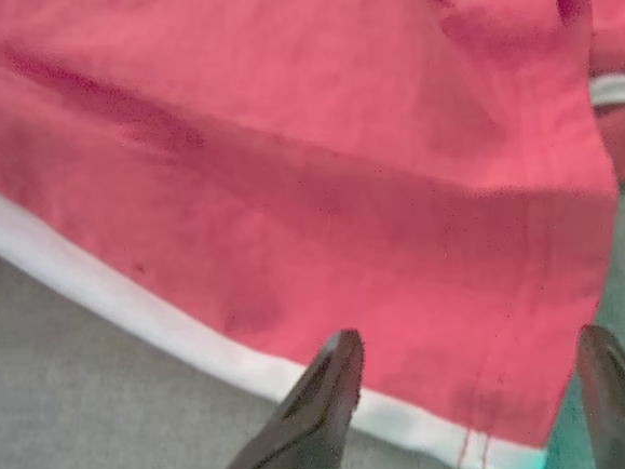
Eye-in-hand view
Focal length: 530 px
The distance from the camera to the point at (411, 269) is 5.4 inches.
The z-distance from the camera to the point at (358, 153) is 5.4 inches.
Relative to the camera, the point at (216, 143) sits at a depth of 6.4 inches.
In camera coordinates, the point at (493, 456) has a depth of 3.8 inches.
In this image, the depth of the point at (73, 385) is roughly 6.0 inches.
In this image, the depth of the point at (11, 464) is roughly 5.8 inches.
